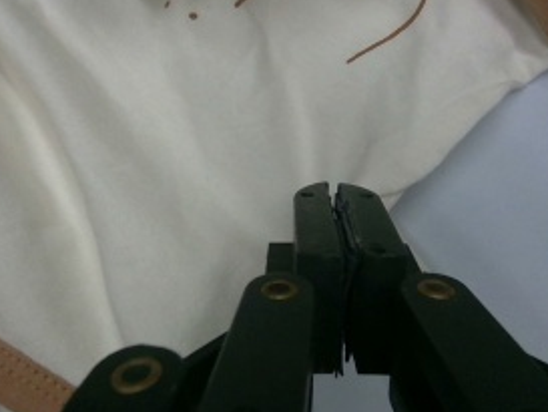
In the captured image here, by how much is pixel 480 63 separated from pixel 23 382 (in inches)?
6.67

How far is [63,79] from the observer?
14.3 centimetres

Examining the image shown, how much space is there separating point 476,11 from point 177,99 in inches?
4.31

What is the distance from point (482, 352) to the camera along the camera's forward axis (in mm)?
57

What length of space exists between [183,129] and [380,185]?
62mm

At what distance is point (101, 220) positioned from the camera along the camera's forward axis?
12.7cm

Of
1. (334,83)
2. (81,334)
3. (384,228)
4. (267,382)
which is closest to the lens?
(267,382)

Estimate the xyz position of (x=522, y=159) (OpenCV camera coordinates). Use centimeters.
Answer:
(7.8, -1.4, 13.2)

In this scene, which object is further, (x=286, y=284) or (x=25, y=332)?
(x=25, y=332)

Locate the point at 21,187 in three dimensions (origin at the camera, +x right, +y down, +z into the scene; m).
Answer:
(-0.076, -0.006, 0.134)

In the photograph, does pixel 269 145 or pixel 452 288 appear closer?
pixel 452 288

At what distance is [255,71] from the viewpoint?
5.67 inches

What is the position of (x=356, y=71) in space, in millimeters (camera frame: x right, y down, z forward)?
(27, -45, 143)

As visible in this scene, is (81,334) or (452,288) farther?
(81,334)

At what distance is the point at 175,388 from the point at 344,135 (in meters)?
0.096

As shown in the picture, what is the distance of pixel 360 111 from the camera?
0.136 metres

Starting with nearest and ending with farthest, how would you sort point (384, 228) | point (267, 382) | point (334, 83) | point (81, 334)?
point (267, 382)
point (384, 228)
point (81, 334)
point (334, 83)

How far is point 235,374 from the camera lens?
2.20 inches

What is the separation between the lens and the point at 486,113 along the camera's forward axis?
13.7 centimetres

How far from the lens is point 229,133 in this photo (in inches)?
5.22

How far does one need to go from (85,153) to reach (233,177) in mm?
48

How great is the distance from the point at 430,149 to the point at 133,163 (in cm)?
8.8

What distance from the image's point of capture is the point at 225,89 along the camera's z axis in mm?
139
